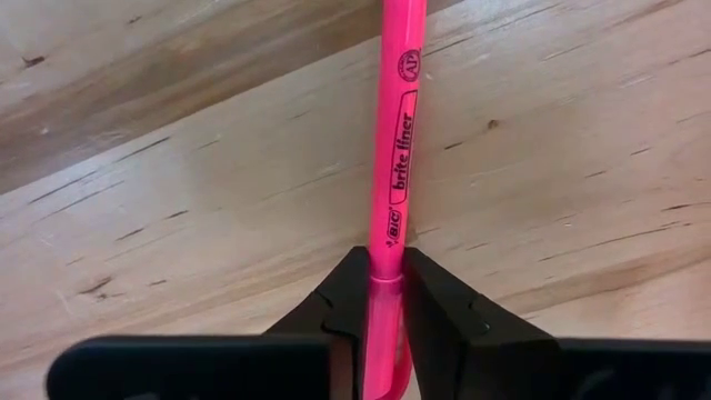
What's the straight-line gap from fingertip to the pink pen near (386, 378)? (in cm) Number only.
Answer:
3.7
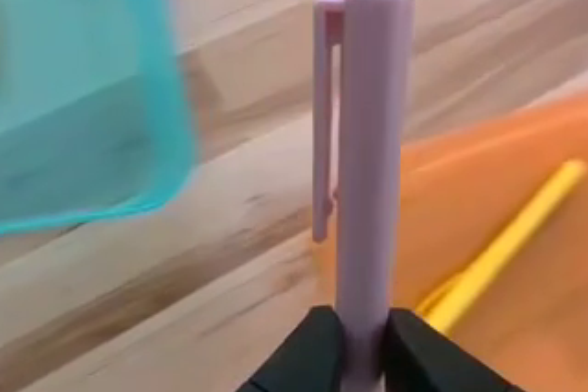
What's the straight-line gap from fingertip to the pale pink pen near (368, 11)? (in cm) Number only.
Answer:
5.7
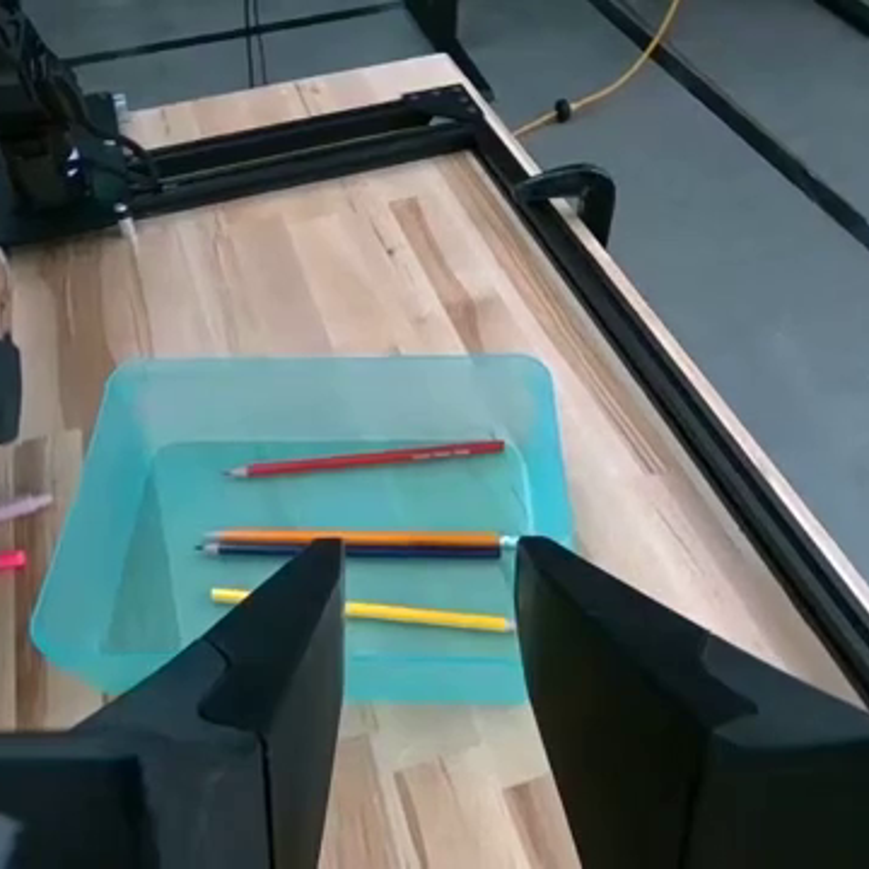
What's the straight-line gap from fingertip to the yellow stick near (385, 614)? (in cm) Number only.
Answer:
32.7
